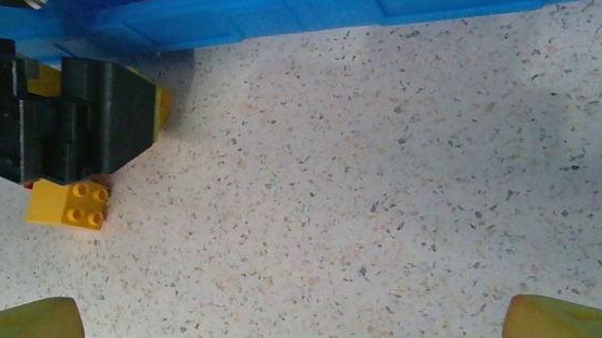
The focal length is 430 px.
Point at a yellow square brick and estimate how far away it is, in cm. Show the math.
Pixel: (69, 204)
Endpoints: (30, 198), (107, 206)
Size in the image = √((107 - 30)² + (206 - 198)²) = 77 px
Physical size ≈ 5.0 cm
Distance = focal length · physical size / size in the image = 430 · 5.0 / 77 = 27.9 cm
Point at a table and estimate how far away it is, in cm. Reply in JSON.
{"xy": [371, 222], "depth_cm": 21.1}
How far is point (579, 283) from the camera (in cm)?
16.6
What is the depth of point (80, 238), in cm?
30.0
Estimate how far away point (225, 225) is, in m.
0.249
